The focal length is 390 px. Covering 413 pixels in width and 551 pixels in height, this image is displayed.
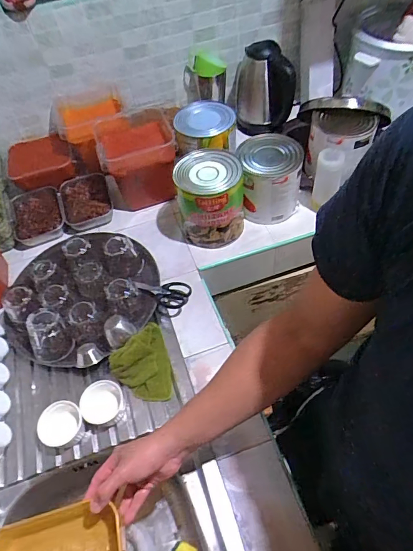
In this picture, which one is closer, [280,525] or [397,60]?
[280,525]

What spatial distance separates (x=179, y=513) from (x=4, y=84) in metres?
1.093

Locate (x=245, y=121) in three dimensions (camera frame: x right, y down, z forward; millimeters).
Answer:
(114, -451, 1138)

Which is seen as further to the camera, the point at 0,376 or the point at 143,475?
the point at 0,376

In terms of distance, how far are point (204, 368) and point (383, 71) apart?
0.929 m

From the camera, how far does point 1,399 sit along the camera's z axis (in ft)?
2.369

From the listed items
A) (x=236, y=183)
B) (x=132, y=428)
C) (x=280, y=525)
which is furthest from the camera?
(x=236, y=183)

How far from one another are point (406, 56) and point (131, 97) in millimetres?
757

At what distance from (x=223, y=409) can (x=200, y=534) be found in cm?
26.1

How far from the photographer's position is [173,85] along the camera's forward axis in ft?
3.821

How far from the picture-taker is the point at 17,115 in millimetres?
1073

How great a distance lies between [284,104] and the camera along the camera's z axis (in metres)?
1.142

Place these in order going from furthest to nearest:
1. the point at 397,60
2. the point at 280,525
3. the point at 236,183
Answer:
the point at 397,60 > the point at 236,183 > the point at 280,525

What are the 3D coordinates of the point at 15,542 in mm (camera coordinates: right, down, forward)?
(-278, 389, 566)

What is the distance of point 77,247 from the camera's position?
874 millimetres

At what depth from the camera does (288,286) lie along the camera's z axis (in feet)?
3.578

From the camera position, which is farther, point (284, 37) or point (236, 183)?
point (284, 37)

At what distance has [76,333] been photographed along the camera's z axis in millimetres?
817

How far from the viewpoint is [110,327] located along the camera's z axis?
765 mm

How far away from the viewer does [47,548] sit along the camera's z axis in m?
0.565

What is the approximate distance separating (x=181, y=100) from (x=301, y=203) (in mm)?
539

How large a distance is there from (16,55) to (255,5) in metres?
0.647

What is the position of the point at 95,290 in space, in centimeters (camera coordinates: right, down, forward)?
(-24.2, 3.2, 85.0)
